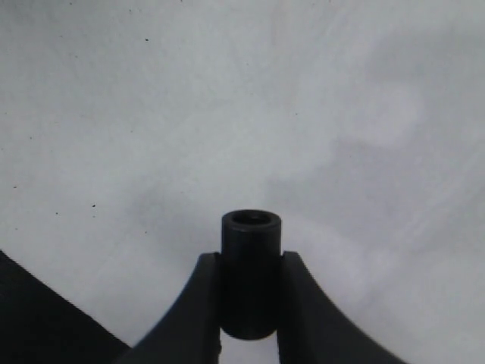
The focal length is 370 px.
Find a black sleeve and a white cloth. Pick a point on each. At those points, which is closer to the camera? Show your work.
Black sleeve: at (250, 291), depth ≈ 10.6 cm
White cloth: at (114, 114), depth ≈ 22.4 cm
Comparison: 10.6 < 22.4
Closer: black sleeve
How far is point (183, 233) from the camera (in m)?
0.237
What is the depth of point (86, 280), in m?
0.240
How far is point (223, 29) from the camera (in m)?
0.218
